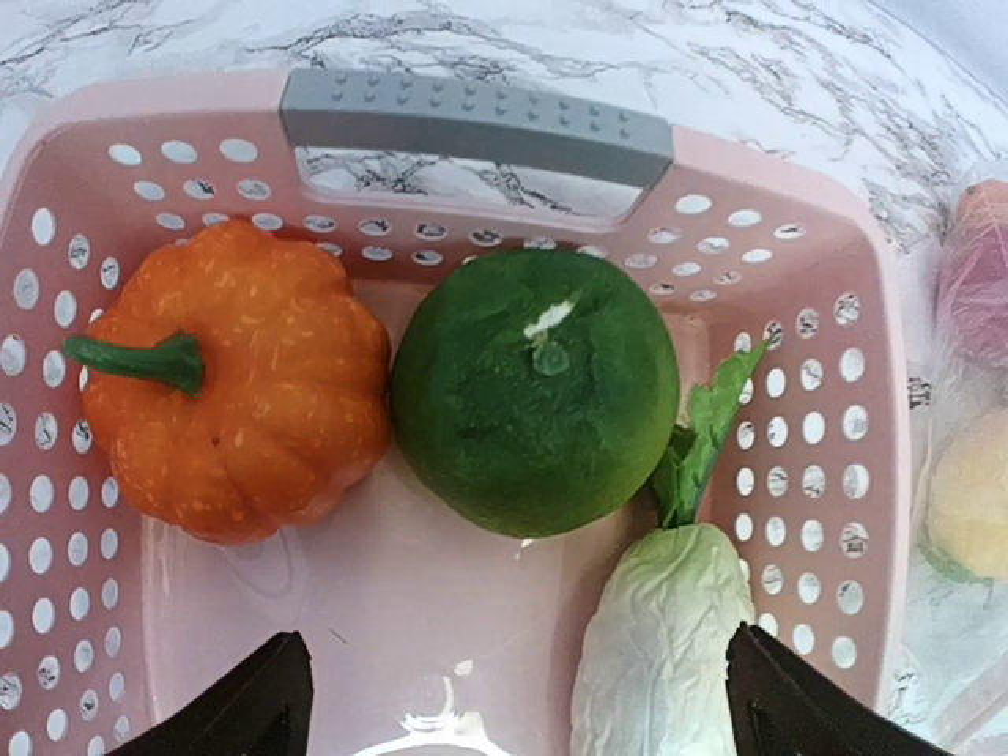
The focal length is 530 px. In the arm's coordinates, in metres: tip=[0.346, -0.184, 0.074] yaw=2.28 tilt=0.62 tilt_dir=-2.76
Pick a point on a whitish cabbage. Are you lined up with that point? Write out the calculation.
Whitish cabbage: at (678, 599)
Going straight down, the gripper lands at: (474, 595)
Error right in the picture ≈ 0.049 m
Error up in the picture ≈ 0.003 m
Picture right, in the arm's axes = (cos(yaw), sin(yaw)) = (cos(2.28), sin(2.28)) = (-0.651, 0.759)
Picture up, in the arm's axes = (-sin(yaw), cos(yaw)) = (-0.759, -0.651)
Move = error right × picture right + error up × picture up = 0.049 × (-0.651, 0.759) + 0.003 × (-0.759, -0.651) = (-0.034, 0.035) m
New position = tip + move = (0.346, -0.184) + (-0.034, 0.035) = (0.312, -0.149) m
Distance to move = √((-0.034)² + 0.035²) = 0.049 m
Lined up (within 0.02 m)? 0.049 ≥ 0.02, so no
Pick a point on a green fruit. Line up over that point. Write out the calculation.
Green fruit: at (537, 374)
Going straight down, the gripper lands at: (474, 595)
Error right in the picture ≈ 0.008 m
Error up in the picture ≈ 0.059 m
Picture right, in the arm's axes = (cos(yaw), sin(yaw)) = (cos(2.28), sin(2.28)) = (-0.651, 0.759)
Picture up, in the arm's axes = (-sin(yaw), cos(yaw)) = (-0.759, -0.651)
Move = error right × picture right + error up × picture up = 0.008 × (-0.651, 0.759) + 0.059 × (-0.759, -0.651) = (-0.050, -0.032) m
New position = tip + move = (0.346, -0.184) + (-0.050, -0.032) = (0.296, -0.216) m
Distance to move = √((-0.050)² + (-0.032)²) = 0.059 m
Lined up before moving (within 0.02 m)? 0.059 ≥ 0.02, so no
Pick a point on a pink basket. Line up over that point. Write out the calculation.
Pink basket: at (429, 615)
Going straight down, the gripper lands at: (474, 595)
Error right in the picture ≈ -0.014 m
Error up in the picture ≈ -0.005 m
Picture right, in the arm's axes = (cos(yaw), sin(yaw)) = (cos(2.28), sin(2.28)) = (-0.651, 0.759)
Picture up, in the arm's axes = (-sin(yaw), cos(yaw)) = (-0.759, -0.651)
Move = error right × picture right + error up × picture up = -0.014 × (-0.651, 0.759) + (-0.005) × (-0.759, -0.651) = (0.013, -0.007) m
New position = tip + move = (0.346, -0.184) + (0.013, -0.007) = (0.359, -0.191) m
Distance to move = √(0.013² + (-0.007)²) = 0.015 m
Lined up before moving (within 0.02 m)? 0.015 < 0.02, so yes
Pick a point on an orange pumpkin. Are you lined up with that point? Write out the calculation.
Orange pumpkin: at (237, 413)
Going straight down, the gripper lands at: (474, 595)
Error right in the picture ≈ -0.056 m
Error up in the picture ≈ 0.050 m
Picture right, in the arm's axes = (cos(yaw), sin(yaw)) = (cos(2.28), sin(2.28)) = (-0.651, 0.759)
Picture up, in the arm's axes = (-sin(yaw), cos(yaw)) = (-0.759, -0.651)
Move = error right × picture right + error up × picture up = -0.056 × (-0.651, 0.759) + 0.050 × (-0.759, -0.651) = (-0.001, -0.075) m
New position = tip + move = (0.346, -0.184) + (-0.001, -0.075) = (0.345, -0.259) m
Distance to move = √((-0.001)² + (-0.075)²) = 0.075 m
Lined up (within 0.02 m)? 0.075 ≥ 0.02, so no
